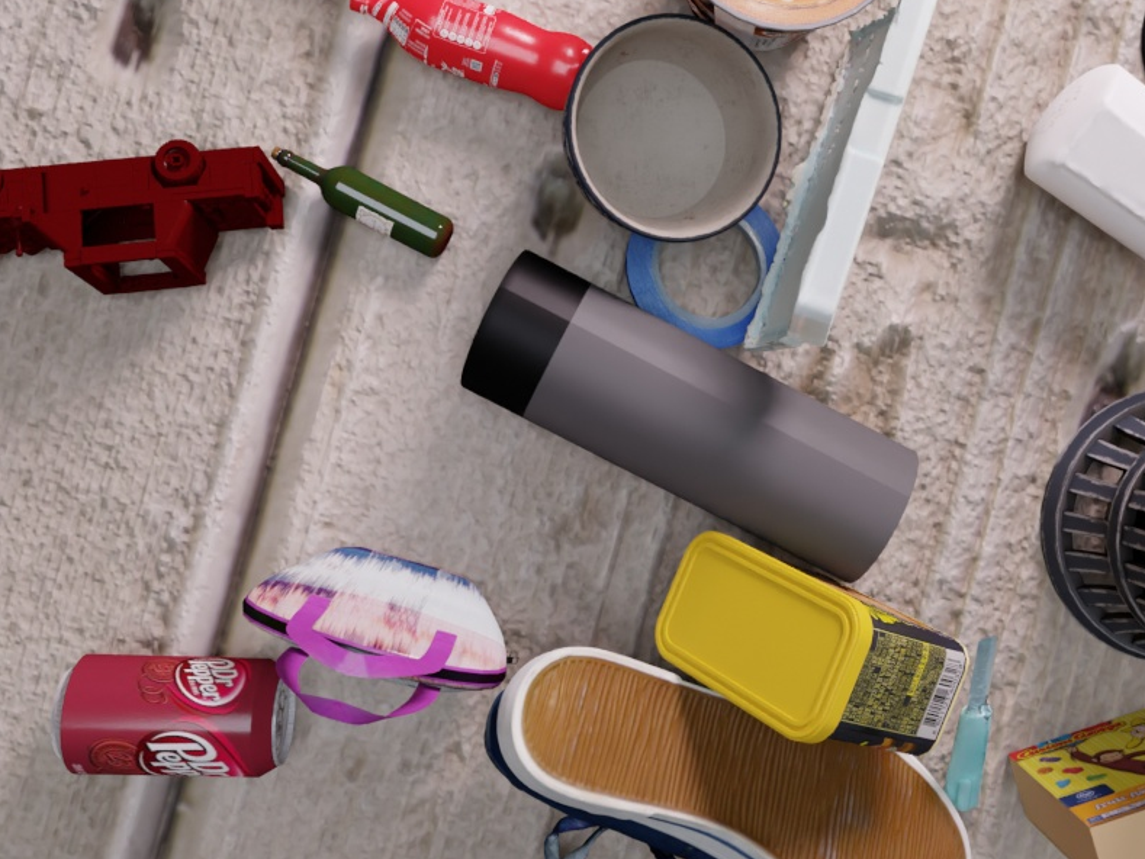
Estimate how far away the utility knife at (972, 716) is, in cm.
72.5
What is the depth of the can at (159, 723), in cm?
71.7
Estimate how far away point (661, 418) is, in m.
0.684
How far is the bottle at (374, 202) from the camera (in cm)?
73.4
